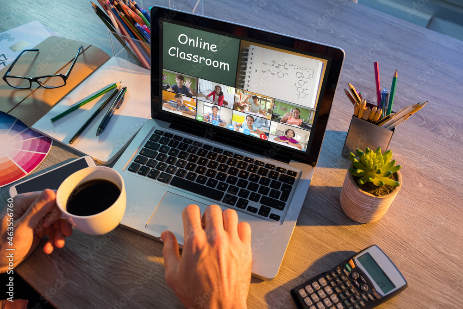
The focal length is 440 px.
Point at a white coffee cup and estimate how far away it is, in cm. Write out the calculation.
Pixel: (101, 217)
Opposite edges: (80, 170), (107, 232)
Apparent span = √((107 - 80)² + (232 - 170)²) = 68 px
Physical span ≈ 8.8 cm
Distance = focal length · physical span / apparent span = 440 · 8.8 / 68 = 56.9 cm
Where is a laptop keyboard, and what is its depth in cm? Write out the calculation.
Pixel: (215, 174)
Opposite edges: (139, 152), (289, 196)
Apparent span = √((289 - 139)² + (196 - 152)²) = 156 px
Physical span ≈ 24.9 cm
Distance = focal length · physical span / apparent span = 440 · 24.9 / 156 = 70.2 cm
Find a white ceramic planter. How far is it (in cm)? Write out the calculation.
Pixel: (365, 201)
Opposite edges: (340, 199), (391, 202)
Apparent span = √((391 - 340)² + (202 - 199)²) = 51 px
Physical span ≈ 7.6 cm
Distance = focal length · physical span / apparent span = 440 · 7.6 / 51 = 65.6 cm
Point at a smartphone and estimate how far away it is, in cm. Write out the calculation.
Pixel: (51, 177)
Opposite edges: (9, 194), (93, 160)
Apparent span = √((93 - 9)² + (194 - 160)²) = 91 px
Physical span ≈ 14.2 cm
Distance = focal length · physical span / apparent span = 440 · 14.2 / 91 = 68.7 cm
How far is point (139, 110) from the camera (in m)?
0.816
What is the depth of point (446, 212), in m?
0.697
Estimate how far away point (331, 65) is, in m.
0.631
